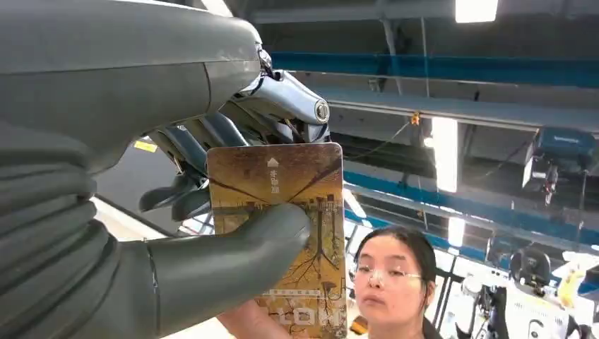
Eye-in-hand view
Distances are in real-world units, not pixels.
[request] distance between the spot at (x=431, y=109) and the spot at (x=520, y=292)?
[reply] 0.96 m
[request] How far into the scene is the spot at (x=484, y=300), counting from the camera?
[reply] 1.42 m
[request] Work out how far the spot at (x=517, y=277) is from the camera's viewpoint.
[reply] 1.43 m
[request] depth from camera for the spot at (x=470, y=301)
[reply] 1.43 m
